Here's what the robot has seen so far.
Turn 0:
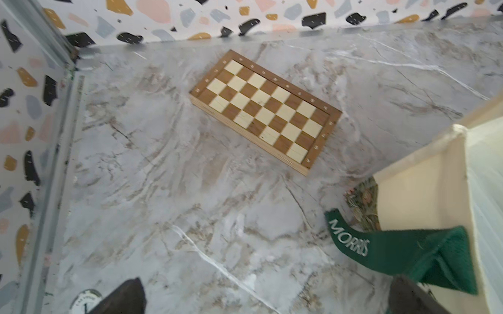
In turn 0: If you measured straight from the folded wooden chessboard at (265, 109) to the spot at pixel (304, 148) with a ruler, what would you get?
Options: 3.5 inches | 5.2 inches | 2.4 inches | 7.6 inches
3.5 inches
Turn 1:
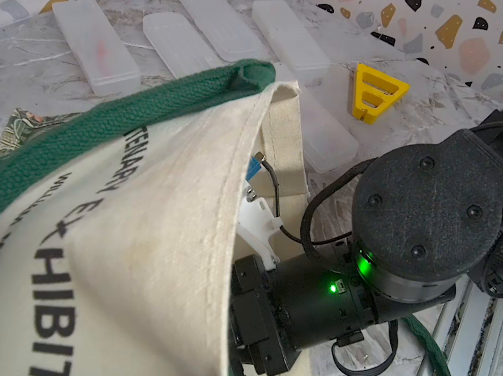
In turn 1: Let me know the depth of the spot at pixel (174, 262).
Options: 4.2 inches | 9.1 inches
4.2 inches
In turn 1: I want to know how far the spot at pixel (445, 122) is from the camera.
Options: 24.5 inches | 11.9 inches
24.5 inches
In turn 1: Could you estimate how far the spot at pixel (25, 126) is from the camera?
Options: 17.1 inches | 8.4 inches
17.1 inches
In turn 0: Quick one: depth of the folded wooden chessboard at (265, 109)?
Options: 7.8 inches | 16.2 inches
16.2 inches
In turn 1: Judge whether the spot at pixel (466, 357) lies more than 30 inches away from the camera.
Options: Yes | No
No
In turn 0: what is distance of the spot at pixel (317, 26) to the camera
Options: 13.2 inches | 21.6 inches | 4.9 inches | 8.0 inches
21.6 inches
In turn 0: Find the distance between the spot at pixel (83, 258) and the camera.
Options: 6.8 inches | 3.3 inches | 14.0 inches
14.0 inches
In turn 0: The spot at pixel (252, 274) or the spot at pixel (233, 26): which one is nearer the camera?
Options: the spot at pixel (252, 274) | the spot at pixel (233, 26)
the spot at pixel (252, 274)
